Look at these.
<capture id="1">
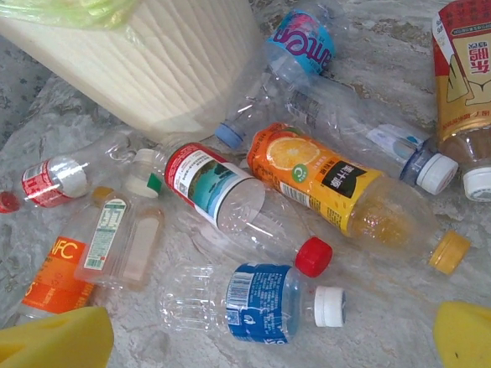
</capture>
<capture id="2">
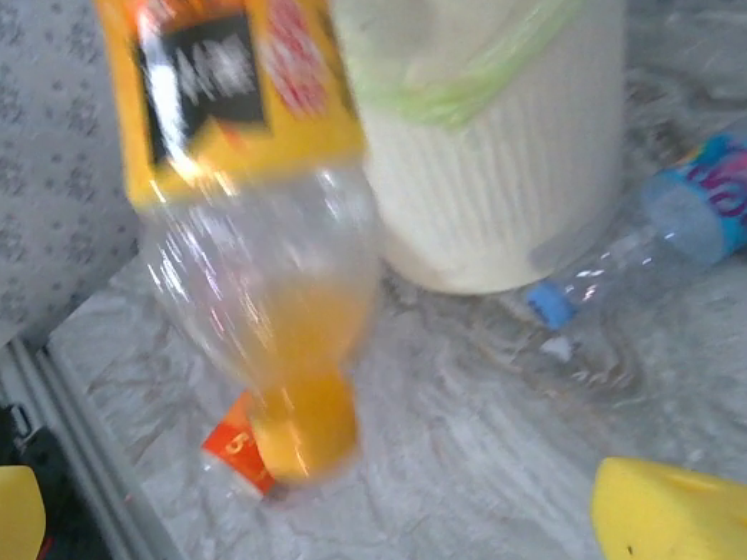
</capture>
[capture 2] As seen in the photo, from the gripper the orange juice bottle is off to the left.
